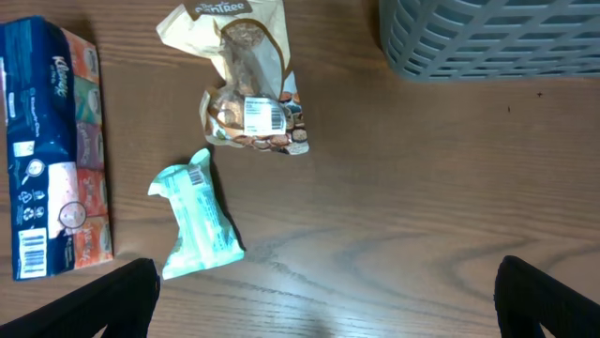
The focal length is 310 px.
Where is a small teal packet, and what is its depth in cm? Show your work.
Pixel: (199, 218)
Edges: (170, 166), (206, 270)
Apparent size = √((206 - 170)² + (270 - 166)²) = 110 px
Physical size ≈ 12.0 cm
Depth = focal length × physical size / apparent size = 310 × 12.0 / 110 = 33.8 cm
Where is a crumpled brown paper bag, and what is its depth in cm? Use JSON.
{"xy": [248, 89], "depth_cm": 32.5}
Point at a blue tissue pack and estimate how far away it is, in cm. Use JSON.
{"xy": [52, 151], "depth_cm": 30.3}
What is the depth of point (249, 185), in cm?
35.6
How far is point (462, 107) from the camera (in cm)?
34.8
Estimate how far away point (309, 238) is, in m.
0.347
